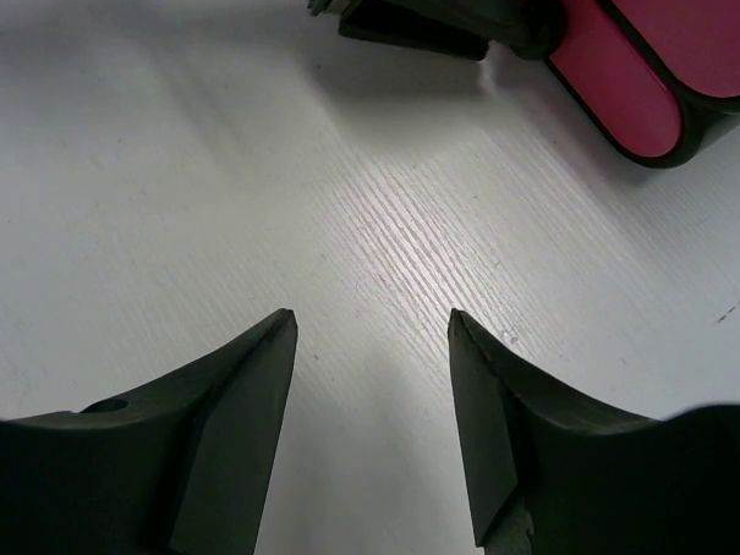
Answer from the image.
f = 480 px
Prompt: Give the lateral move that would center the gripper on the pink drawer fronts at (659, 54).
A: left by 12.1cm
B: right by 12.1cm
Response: B

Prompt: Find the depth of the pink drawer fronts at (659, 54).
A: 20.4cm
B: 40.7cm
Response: A

